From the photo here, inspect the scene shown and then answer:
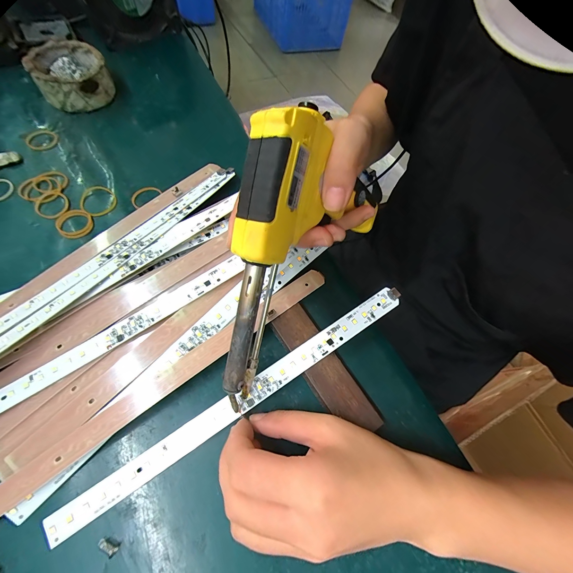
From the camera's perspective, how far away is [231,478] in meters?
0.146

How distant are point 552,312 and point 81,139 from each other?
49.1cm

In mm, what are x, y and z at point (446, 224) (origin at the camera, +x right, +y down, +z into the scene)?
(137, -53, 232)

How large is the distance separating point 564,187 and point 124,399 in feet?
1.018

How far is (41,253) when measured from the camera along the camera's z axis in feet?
0.832

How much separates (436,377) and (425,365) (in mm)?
25

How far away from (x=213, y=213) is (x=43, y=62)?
36.0 cm

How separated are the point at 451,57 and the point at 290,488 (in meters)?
0.303

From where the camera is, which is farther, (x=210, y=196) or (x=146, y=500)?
(x=210, y=196)

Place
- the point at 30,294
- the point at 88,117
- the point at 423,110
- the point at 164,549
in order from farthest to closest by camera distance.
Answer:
the point at 88,117 → the point at 423,110 → the point at 30,294 → the point at 164,549

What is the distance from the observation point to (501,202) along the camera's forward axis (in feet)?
0.623

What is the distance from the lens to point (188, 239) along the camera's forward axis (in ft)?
0.797

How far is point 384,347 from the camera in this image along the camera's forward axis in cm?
24.1

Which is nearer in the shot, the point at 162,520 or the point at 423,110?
the point at 162,520

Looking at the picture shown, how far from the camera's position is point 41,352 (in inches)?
8.04

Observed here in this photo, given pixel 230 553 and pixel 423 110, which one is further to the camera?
pixel 423 110

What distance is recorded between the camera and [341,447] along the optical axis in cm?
15.8

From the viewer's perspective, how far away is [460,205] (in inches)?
8.49

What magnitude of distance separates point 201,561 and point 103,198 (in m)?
0.326

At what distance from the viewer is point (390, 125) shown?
1.029 feet

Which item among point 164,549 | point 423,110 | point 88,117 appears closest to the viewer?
point 164,549

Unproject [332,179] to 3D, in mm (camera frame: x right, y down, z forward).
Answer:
(28, -65, 164)

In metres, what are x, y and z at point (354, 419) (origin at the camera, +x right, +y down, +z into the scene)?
(0.049, 0.095, 0.194)
